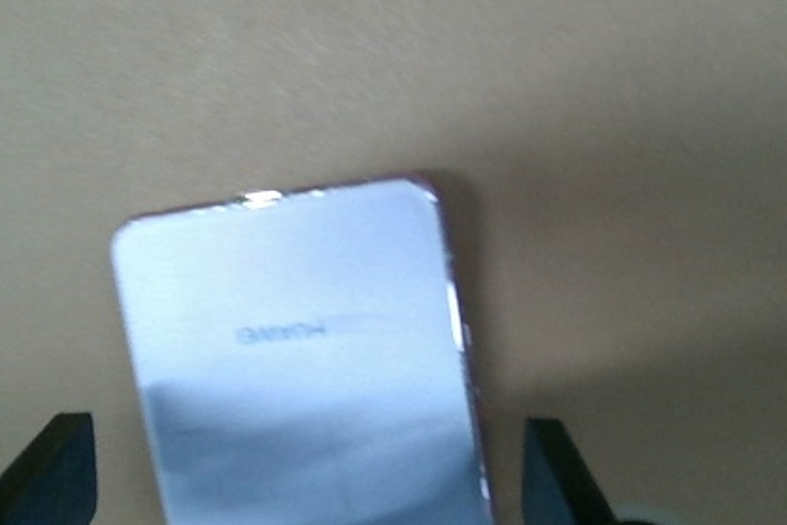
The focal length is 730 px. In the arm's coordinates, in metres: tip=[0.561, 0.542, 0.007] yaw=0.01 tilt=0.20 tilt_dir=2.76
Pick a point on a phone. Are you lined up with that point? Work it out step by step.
Phone: pixel (302, 376)
Going straight down, the gripper lands at: (321, 430)
Offset right in the image ≈ -0.004 m
Offset up in the image ≈ 0.012 m
Image right, in the arm's axes = (cos(yaw), sin(yaw)) = (cos(0.01), sin(0.01)) = (1.000, 0.010)
Image up, in the arm's axes = (-sin(yaw), cos(yaw)) = (-0.010, 1.000)
Move = offset right × image right + offset up × image up = -0.004 × (1.000, 0.010) + 0.012 × (-0.010, 1.000) = (-0.004, 0.012) m
New position = tip + move = (0.561, 0.542) + (-0.004, 0.012) = (0.557, 0.554) m
Distance to move = √((-0.004)² + 0.012²) = 0.013 m
Lined up (within 0.02 m)? 0.013 < 0.02, so yes
